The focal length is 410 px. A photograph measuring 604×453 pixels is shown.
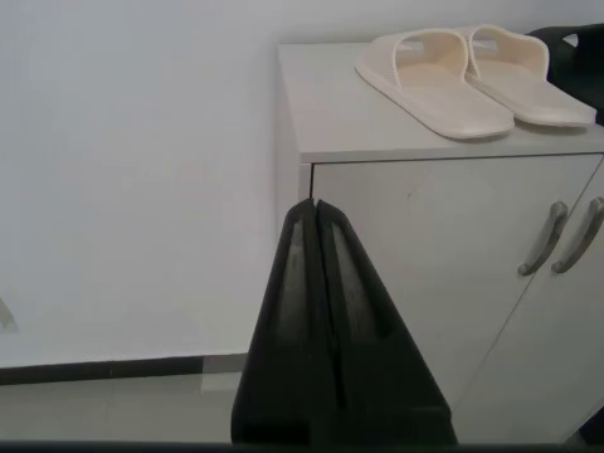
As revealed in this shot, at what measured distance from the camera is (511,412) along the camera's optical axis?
24.28 inches

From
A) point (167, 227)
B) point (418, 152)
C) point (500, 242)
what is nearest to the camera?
point (418, 152)

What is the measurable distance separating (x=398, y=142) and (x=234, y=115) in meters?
0.294

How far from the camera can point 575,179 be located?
338 mm

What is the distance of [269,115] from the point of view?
537 millimetres

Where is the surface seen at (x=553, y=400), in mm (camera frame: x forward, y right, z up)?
(608, 365, -254)

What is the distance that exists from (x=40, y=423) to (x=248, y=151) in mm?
700

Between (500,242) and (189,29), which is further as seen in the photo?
(189,29)

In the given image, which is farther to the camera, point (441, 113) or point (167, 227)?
point (167, 227)

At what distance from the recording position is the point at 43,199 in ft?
1.863

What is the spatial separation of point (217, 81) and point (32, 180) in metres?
0.296

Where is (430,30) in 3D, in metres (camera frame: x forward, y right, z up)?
(0.360, 0.111, 0.169)

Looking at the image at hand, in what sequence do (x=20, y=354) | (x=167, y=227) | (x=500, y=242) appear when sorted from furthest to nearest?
(x=20, y=354)
(x=167, y=227)
(x=500, y=242)

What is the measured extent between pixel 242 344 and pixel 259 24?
0.589m

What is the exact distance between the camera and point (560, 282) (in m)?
0.422

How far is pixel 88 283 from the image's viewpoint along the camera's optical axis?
0.679m

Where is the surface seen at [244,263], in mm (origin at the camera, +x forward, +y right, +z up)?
(691, -98, -63)

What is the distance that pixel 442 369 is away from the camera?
0.503 metres

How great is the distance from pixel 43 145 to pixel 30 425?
0.596m

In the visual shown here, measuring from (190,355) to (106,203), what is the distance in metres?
0.397

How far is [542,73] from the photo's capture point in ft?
1.228

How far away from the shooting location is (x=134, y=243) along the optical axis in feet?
2.096

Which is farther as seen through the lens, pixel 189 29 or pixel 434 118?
pixel 189 29
